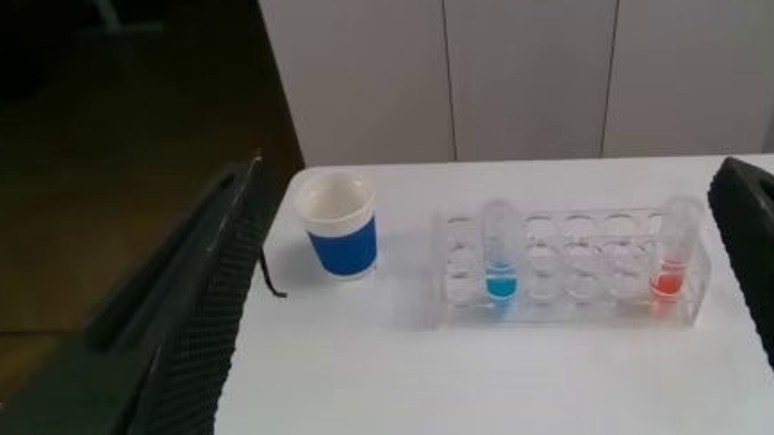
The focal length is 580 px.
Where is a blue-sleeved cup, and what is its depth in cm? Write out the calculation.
Position in the image: (337, 195)
Edges: (334, 172), (338, 277)
Span in pixels = √((338 - 334)² + (277 - 172)²) = 105 px
Actual span ≈ 10.5 cm
Distance from the camera = focal length × actual span / span in pixels = 580 × 10.5 / 105 = 58.0 cm
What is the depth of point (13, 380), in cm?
145.9
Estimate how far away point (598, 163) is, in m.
0.691
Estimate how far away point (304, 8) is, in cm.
125.0
